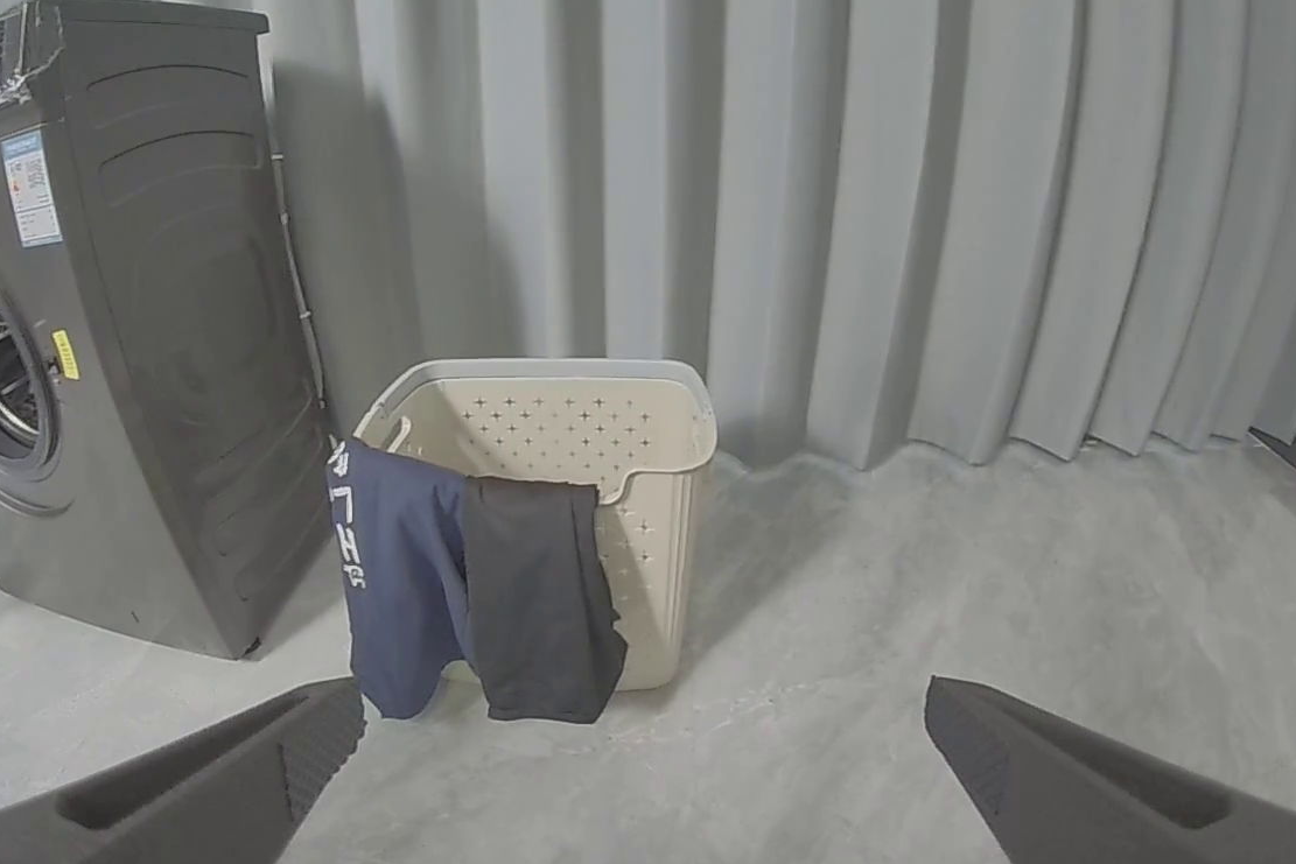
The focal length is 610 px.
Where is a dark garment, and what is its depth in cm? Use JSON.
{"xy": [546, 639], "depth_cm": 55.8}
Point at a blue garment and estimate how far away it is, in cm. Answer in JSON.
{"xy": [398, 508], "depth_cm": 54.4}
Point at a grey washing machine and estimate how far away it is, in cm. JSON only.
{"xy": [156, 391], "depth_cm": 58.2}
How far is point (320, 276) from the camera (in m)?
1.00
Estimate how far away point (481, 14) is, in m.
0.89
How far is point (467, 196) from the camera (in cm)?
100.4
